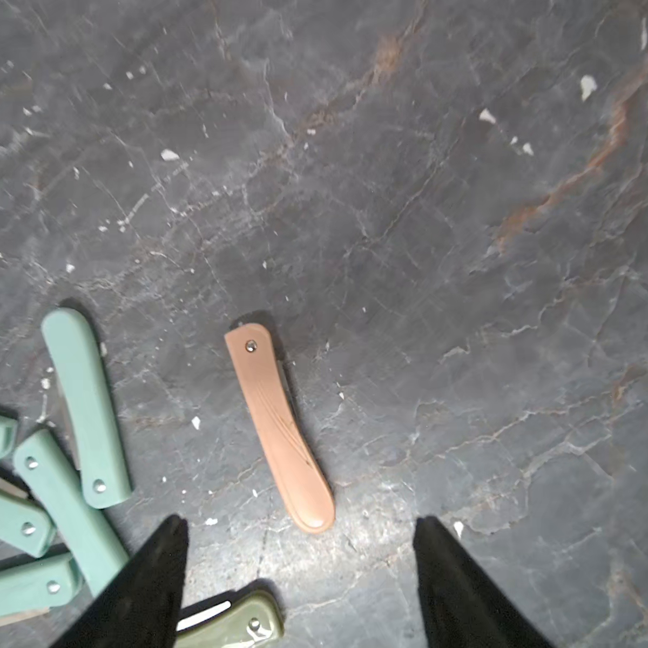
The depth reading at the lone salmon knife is 6.9 inches.
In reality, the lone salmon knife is 0.9 inches wide.
